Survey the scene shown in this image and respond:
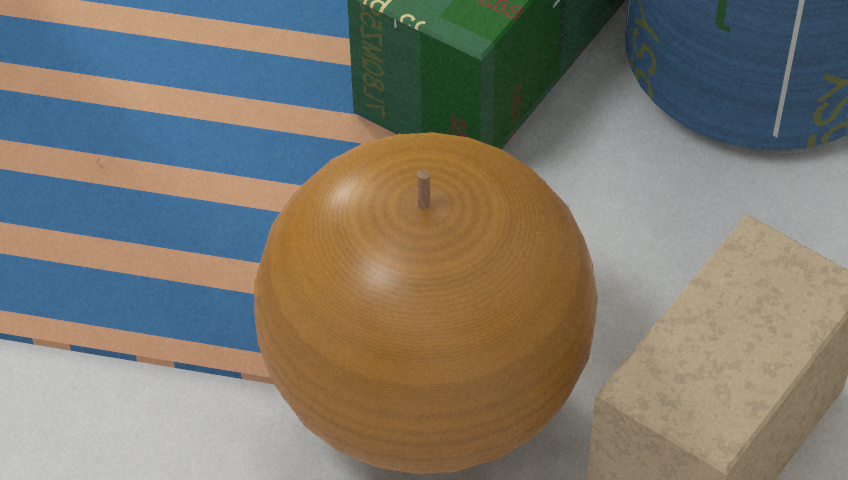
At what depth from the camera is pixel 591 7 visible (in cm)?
53.7

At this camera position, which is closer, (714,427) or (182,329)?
(714,427)

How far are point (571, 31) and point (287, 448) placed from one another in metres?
0.136

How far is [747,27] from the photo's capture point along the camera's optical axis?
0.490 meters

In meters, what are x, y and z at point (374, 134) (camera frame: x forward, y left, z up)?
(0.531, 0.013, 0.027)

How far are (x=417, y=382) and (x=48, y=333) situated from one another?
116 millimetres

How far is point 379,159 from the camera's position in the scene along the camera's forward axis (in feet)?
1.441

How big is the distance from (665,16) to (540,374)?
11.9 cm

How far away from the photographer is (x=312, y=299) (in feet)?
1.398

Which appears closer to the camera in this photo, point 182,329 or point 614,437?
point 614,437

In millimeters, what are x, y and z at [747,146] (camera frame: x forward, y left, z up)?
(523, -83, 24)

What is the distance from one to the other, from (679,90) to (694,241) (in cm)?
3.9

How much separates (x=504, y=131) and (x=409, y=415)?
0.391 ft

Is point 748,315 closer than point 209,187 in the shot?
Yes

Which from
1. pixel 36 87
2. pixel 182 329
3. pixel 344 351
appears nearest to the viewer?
pixel 344 351

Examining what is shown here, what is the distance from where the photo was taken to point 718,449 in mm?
424

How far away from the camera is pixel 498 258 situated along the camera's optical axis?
42.3 centimetres

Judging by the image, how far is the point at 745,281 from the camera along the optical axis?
45.1 centimetres

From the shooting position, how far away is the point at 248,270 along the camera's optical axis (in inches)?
19.88

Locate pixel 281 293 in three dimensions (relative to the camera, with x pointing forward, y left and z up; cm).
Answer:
(43.3, 3.0, -1.1)

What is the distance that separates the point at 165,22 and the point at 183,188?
0.193 ft

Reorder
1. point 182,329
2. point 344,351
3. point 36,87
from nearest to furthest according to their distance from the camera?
1. point 344,351
2. point 182,329
3. point 36,87

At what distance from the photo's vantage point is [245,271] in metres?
0.505
